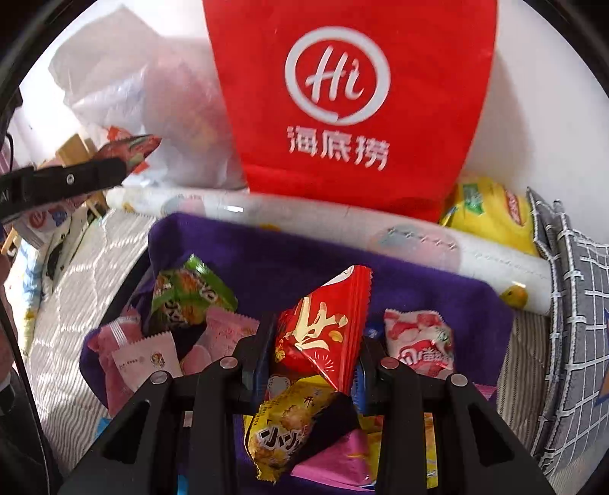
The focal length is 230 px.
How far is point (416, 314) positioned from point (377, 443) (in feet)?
0.370

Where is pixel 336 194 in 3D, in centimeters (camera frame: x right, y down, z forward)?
(2.7, -6.5, 22.9)

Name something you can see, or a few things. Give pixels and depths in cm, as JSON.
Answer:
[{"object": "purple cloth", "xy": [266, 259], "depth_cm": 21.4}]

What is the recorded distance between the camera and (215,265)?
0.719ft

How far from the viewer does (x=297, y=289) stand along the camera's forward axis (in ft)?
0.655

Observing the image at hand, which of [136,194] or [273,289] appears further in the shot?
[136,194]

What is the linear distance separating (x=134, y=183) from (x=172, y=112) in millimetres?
143

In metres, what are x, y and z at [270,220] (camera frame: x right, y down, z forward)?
(-0.035, -0.035, 0.206)

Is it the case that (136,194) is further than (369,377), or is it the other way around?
(136,194)

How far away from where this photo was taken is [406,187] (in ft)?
0.623

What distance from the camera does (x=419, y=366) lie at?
139 millimetres

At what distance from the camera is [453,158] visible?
0.148 m

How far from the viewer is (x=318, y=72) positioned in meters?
0.137

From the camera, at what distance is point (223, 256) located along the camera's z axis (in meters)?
0.222

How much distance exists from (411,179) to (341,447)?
8.17 inches

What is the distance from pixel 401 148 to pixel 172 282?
0.206 m

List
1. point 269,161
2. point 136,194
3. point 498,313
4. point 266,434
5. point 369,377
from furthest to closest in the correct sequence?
point 136,194
point 269,161
point 498,313
point 266,434
point 369,377

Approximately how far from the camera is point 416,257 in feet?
0.579
